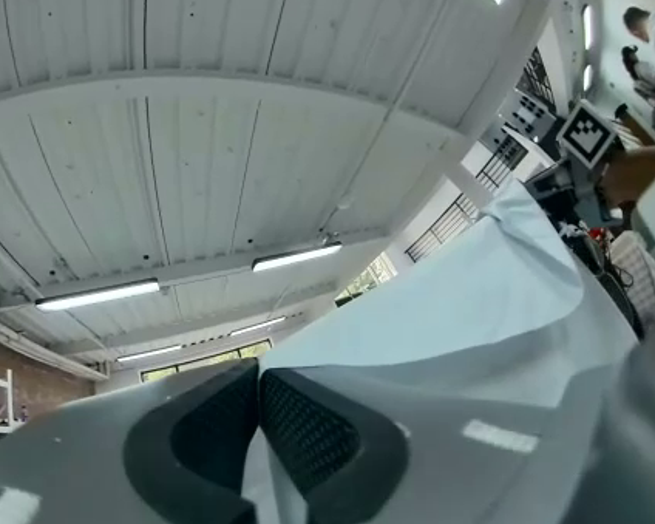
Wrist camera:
Let me know the depth of point (209,33). Measure in feet. Digits only.
2.6
Let me know the depth of point (376,243). Measure in feet. Digits only.
14.2
Let me know the depth of point (386,57). Measure in feet. Digits only.
5.0
Let me know the depth of point (206,251). Measure in feet. Digits only.
7.6
Let me know the depth of point (115,107). Measure in feet. Digits only.
2.6
Let me know the depth of point (441,81). Measure in feet. Digits only.
6.5
How far off is point (332,159) from whoever took this picture (feet)? Digits only.
7.2
